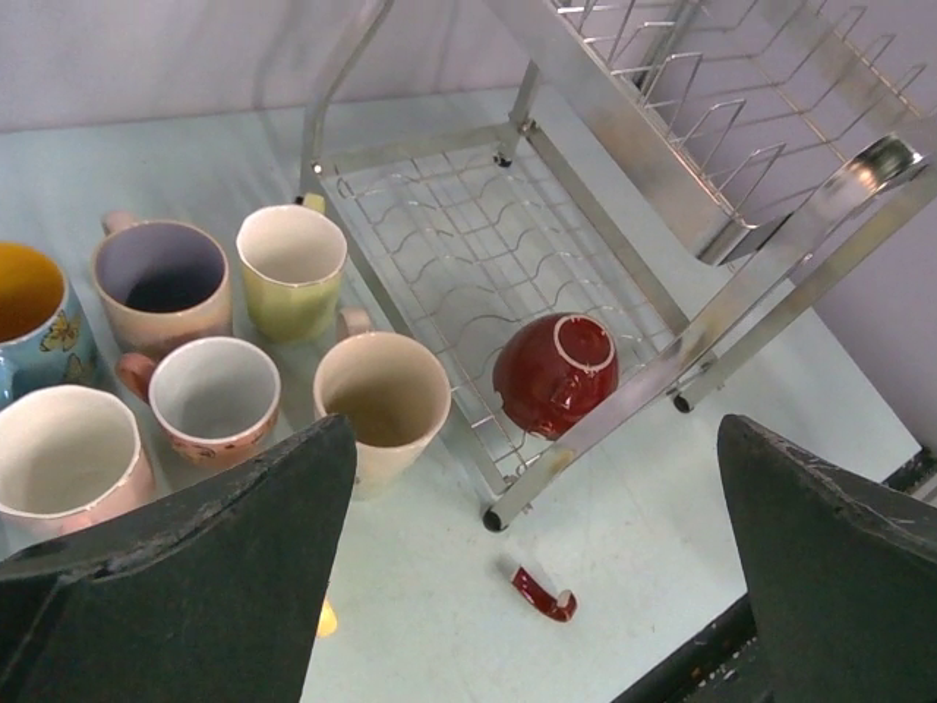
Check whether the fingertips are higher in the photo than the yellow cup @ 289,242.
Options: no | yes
no
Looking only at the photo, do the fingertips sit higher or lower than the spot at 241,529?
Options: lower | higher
higher
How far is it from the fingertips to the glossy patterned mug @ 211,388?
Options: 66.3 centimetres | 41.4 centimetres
41.4 centimetres
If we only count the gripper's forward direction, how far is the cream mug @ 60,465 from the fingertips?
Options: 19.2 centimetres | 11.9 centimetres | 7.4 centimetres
11.9 centimetres
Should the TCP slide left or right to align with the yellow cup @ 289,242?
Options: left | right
left
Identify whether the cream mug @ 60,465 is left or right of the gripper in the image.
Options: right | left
left
